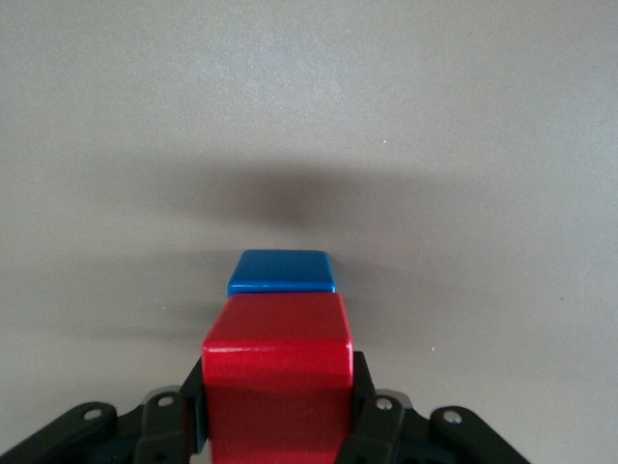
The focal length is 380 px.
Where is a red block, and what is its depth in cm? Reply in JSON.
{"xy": [277, 348], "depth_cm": 12.0}
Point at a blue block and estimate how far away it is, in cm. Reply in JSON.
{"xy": [265, 271], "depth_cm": 18.3}
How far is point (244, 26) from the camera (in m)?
0.183
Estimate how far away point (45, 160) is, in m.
0.197
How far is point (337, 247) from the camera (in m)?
0.215
